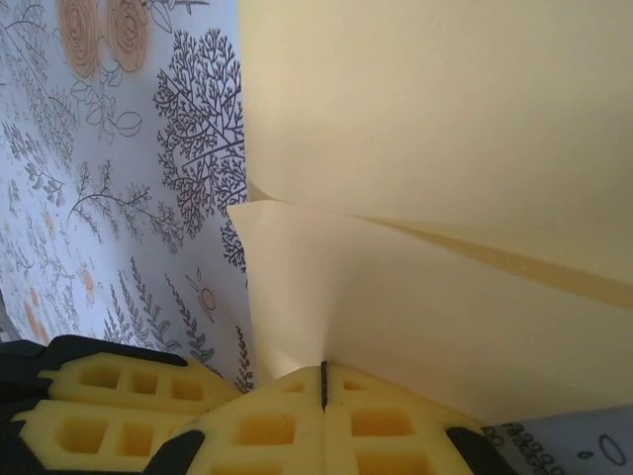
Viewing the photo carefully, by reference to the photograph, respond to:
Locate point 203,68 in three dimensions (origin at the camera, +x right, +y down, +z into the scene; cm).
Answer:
(-3.0, -4.4, 10.0)

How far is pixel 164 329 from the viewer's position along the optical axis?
156 mm

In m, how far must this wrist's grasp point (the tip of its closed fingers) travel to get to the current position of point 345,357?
0.011

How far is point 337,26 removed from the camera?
0.231 feet

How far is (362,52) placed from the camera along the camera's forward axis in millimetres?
68

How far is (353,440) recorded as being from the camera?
2.34 inches

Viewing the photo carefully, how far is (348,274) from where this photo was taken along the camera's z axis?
0.081 meters

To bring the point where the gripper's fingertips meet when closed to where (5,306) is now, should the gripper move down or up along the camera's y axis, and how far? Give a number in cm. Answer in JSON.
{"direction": "down", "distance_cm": 5.0}

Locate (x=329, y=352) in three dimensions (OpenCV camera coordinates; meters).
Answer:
(0.002, 0.027, 0.091)

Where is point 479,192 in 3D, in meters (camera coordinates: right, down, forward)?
(0.025, -0.007, 0.060)

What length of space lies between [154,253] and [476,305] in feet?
0.396

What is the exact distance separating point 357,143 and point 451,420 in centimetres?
5.2

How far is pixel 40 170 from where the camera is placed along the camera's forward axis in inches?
8.90

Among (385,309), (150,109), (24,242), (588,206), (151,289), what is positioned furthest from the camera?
(24,242)

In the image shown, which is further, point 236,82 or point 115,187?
point 115,187

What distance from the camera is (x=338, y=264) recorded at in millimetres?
83

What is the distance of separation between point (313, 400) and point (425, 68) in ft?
0.202

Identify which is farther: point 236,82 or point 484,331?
point 236,82

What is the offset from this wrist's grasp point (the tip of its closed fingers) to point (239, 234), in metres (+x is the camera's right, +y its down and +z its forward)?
(-0.023, -0.036, 0.011)

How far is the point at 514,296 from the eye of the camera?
60mm

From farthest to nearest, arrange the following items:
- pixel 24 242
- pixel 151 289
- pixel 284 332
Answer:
pixel 24 242, pixel 151 289, pixel 284 332

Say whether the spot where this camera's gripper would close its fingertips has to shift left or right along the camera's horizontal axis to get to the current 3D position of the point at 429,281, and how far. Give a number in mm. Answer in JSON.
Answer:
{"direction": "right", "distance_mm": 19}

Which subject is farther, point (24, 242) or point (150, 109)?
point (24, 242)

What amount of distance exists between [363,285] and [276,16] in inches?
2.30

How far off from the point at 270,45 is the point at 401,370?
74mm

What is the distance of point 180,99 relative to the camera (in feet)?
0.361

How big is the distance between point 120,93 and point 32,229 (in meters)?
0.203
